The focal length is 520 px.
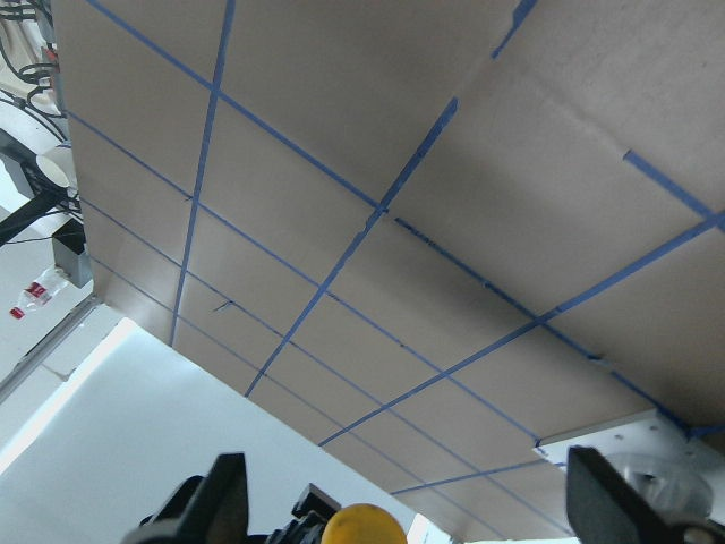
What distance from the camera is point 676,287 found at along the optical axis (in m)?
0.517

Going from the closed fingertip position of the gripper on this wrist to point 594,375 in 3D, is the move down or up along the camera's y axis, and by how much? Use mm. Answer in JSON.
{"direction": "down", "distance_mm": 79}

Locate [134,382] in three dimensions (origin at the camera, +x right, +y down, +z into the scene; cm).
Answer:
(-93.9, 45.6, 209.1)

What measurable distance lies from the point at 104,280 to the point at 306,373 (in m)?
0.558

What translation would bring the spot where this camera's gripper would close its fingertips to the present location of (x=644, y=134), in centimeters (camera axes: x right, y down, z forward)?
(21.2, -16.9, 26.4)

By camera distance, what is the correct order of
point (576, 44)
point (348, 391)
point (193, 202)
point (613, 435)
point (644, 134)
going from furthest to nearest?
point (348, 391) → point (193, 202) → point (613, 435) → point (644, 134) → point (576, 44)

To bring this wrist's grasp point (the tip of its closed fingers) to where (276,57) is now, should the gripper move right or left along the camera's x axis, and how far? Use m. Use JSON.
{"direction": "left", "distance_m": 0.105}

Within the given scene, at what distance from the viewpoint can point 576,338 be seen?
0.637 m

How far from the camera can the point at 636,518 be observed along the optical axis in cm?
11.0

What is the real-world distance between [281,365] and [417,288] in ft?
1.731

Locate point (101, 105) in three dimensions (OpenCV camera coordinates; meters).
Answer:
(-0.379, -0.230, 0.739)

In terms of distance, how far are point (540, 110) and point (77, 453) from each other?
2128mm

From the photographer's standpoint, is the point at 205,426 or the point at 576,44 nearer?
the point at 576,44

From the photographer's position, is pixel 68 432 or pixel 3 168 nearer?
pixel 3 168

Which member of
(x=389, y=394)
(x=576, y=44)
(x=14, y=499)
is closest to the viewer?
(x=576, y=44)

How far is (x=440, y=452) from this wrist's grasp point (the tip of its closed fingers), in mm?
990

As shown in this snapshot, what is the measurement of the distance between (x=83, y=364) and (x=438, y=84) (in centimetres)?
208.4

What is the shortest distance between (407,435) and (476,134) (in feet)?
2.531

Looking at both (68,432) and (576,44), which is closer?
(576,44)

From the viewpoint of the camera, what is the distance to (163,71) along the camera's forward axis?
0.629 m

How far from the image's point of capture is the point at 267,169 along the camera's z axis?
2.209 ft

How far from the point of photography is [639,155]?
438 millimetres

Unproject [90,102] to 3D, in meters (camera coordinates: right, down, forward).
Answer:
(-0.399, -0.237, 0.745)

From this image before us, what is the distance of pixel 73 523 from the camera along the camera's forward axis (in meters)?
1.881

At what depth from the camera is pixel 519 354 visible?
713 mm

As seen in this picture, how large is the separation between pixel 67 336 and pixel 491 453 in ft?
3.388

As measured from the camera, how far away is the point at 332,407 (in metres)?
1.173
